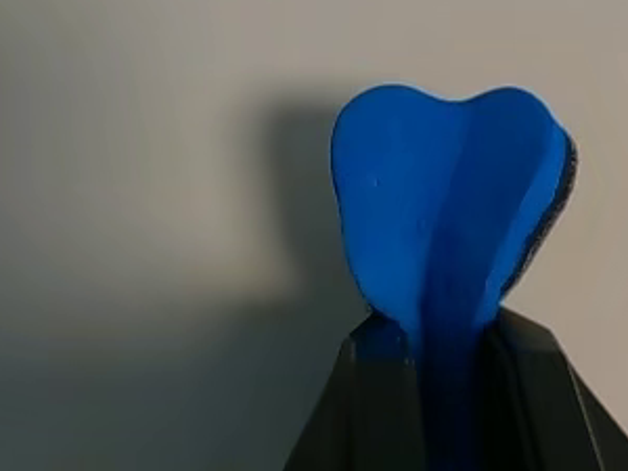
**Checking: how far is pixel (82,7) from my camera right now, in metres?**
0.170

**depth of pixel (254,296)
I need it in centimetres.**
16.0

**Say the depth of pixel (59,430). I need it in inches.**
6.2

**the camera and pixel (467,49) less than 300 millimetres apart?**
Yep

